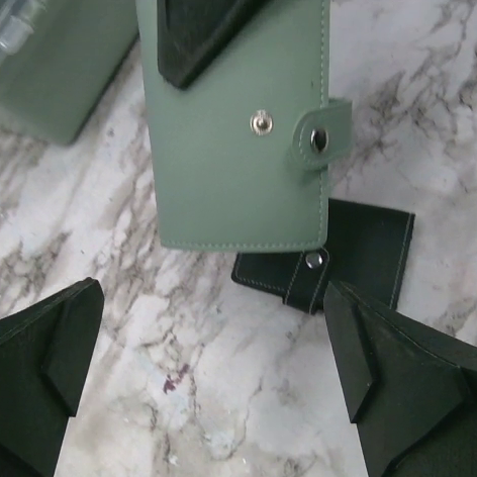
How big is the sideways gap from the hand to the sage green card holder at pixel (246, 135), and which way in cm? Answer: 1.3 cm right
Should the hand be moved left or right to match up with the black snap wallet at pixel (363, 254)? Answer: right
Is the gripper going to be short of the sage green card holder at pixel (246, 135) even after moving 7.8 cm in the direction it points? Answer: no
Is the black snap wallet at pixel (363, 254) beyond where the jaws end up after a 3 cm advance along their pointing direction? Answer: yes
